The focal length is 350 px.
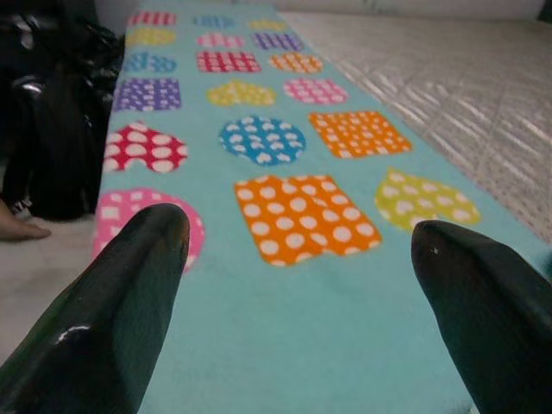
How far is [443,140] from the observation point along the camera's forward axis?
1.945 feet

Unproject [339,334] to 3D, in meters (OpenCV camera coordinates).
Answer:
(0.049, 0.104, 0.284)

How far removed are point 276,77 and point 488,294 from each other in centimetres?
72.3

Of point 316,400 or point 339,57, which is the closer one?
point 316,400

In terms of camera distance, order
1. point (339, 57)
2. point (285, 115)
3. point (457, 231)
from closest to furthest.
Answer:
point (457, 231)
point (285, 115)
point (339, 57)

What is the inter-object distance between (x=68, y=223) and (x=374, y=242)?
0.845 meters

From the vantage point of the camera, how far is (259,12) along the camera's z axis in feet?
3.877

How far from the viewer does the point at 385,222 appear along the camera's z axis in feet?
1.309

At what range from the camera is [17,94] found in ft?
3.198

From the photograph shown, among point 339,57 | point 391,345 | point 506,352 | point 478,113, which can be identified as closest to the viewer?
point 506,352

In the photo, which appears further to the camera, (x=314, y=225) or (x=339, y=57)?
(x=339, y=57)

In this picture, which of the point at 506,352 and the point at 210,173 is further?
the point at 210,173

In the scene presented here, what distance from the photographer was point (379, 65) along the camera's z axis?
88.5 centimetres

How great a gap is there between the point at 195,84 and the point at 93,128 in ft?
1.100

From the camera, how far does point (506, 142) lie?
605mm

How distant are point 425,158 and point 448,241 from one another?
479 mm

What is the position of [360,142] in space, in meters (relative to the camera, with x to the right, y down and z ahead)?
(0.125, -0.096, 0.543)

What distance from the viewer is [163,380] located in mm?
244

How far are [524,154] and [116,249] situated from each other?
2.209ft

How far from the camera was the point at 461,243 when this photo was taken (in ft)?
0.263

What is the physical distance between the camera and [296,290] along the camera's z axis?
0.316m

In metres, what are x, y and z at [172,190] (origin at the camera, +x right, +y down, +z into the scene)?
(-0.124, -0.018, 0.410)

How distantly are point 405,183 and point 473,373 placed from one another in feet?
1.371
